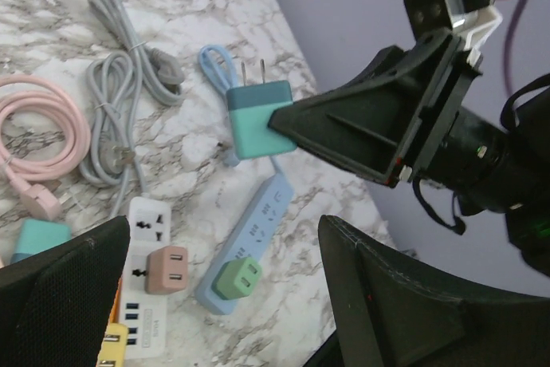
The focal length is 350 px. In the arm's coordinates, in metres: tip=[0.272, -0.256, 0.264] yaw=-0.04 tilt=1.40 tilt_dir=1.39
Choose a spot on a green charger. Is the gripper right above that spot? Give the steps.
Green charger: pixel (253, 100)
Going straight down, the gripper lands at: (67, 296)
Offset right in the image ~ 0.028 m
Offset up in the image ~ 0.089 m
Image right, in the arm's axes = (cos(yaw), sin(yaw)) = (cos(-0.04), sin(-0.04)) = (0.999, -0.040)
Image up, in the arm's axes = (-sin(yaw), cos(yaw)) = (0.040, 0.999)
Move = offset right * image right + offset up * image up = 0.028 * (0.999, -0.040) + 0.089 * (0.040, 0.999) = (0.032, 0.088) m
Target = tip + move = (0.272, -0.256) + (0.032, 0.088) = (0.304, -0.168) m
Distance to move = sqrt(0.032**2 + 0.088**2) = 0.094 m
Lined up (within 0.02 m)? 0.094 >= 0.02, so no
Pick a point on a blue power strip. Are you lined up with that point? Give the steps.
Blue power strip: pixel (253, 233)
Going straight down, the gripper lands at: (67, 296)
Offset right in the image ~ 0.204 m
Offset up in the image ~ 0.095 m
Image right, in the arm's axes = (cos(yaw), sin(yaw)) = (cos(-0.04), sin(-0.04)) = (0.999, -0.040)
Image up, in the arm's axes = (-sin(yaw), cos(yaw)) = (0.040, 0.999)
Move = offset right * image right + offset up * image up = 0.204 * (0.999, -0.040) + 0.095 * (0.040, 0.999) = (0.208, 0.087) m
Target = tip + move = (0.272, -0.256) + (0.208, 0.087) = (0.480, -0.169) m
Distance to move = sqrt(0.208**2 + 0.087**2) = 0.225 m
Lined up (within 0.02 m)? 0.225 >= 0.02, so no
